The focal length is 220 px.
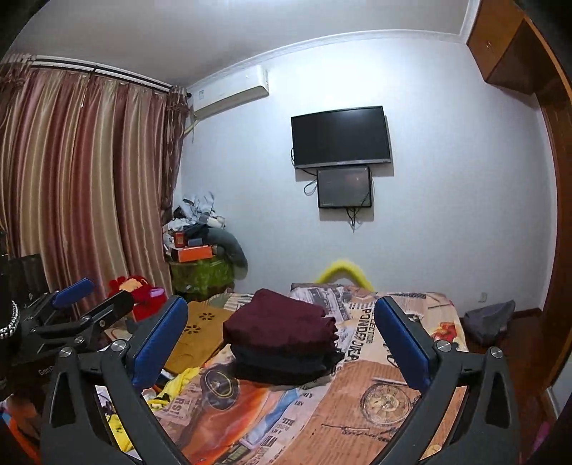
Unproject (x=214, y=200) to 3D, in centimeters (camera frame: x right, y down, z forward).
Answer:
(-62.6, -34.6, 205.5)

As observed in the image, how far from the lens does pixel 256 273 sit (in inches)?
77.43

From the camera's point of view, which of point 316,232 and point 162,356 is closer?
point 162,356

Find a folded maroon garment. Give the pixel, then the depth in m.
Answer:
[279, 326], 0.494 m

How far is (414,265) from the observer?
1397 millimetres

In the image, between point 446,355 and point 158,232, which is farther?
point 158,232

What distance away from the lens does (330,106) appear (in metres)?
1.470

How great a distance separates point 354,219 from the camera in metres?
1.547

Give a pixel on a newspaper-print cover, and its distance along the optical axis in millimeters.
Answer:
(375,393), 382 millimeters

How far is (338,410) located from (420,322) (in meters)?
0.512

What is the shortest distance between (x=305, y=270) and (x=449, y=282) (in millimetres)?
1196

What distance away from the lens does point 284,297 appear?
2.193ft

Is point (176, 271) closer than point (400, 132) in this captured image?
No

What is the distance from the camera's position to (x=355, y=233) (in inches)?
61.27

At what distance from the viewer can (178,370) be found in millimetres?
610

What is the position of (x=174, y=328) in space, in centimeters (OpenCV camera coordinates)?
(-5.4, 4.8, 9.7)

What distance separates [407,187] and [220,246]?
152.4cm

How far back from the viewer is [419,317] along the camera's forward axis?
684 millimetres

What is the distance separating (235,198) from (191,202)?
459 millimetres
